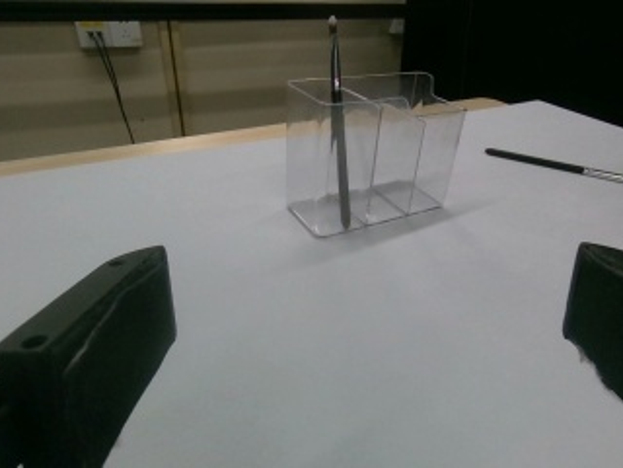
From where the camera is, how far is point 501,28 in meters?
1.289

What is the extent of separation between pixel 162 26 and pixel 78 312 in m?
1.477

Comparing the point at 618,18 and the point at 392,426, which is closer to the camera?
the point at 392,426

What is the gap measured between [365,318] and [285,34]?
4.940 ft

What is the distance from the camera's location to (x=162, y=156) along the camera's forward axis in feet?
1.393

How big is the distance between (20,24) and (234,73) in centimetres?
61.9

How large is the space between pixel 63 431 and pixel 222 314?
0.187 metres

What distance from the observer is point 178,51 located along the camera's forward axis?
1.382 meters

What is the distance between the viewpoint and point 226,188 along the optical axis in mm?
376

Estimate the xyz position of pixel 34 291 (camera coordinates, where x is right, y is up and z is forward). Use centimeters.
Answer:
(-16.5, -3.4, 25.7)

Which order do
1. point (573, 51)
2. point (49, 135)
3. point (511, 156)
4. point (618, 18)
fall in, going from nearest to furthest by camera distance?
point (511, 156)
point (618, 18)
point (573, 51)
point (49, 135)

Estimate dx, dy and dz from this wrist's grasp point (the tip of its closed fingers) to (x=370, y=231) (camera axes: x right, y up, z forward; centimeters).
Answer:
(3.2, 1.0, 21.4)

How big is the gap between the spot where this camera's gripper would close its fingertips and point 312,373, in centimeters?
11.9

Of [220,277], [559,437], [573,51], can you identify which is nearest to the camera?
[559,437]

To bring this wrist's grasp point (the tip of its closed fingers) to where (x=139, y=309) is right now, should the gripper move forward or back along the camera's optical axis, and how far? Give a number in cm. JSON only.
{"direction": "back", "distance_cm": 3.4}

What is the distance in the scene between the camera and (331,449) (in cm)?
18.0

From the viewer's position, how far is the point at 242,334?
233mm

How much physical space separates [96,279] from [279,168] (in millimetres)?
345

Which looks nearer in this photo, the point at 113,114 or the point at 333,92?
the point at 333,92

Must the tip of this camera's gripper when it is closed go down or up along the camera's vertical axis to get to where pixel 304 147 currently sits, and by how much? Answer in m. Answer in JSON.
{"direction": "up", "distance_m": 0.067}

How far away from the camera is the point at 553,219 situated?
353 mm

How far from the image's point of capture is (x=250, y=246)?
0.993ft

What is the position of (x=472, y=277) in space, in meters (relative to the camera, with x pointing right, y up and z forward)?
(0.109, -0.030, 0.282)

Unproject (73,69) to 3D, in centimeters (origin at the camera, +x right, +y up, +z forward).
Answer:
(-69.3, 47.9, 124.9)

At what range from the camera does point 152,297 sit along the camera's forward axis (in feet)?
0.273

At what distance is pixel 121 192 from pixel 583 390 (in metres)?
0.355

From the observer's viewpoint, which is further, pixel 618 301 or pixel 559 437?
pixel 559 437
